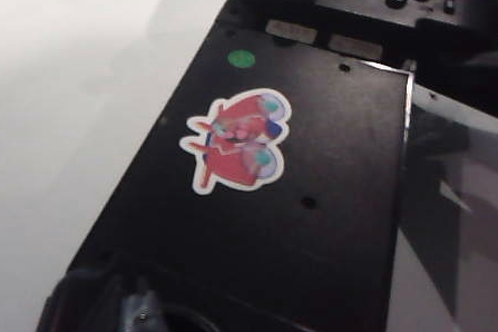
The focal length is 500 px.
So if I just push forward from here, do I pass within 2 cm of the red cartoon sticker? Nope.
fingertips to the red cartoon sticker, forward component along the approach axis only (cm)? Approx. 6.7 cm.
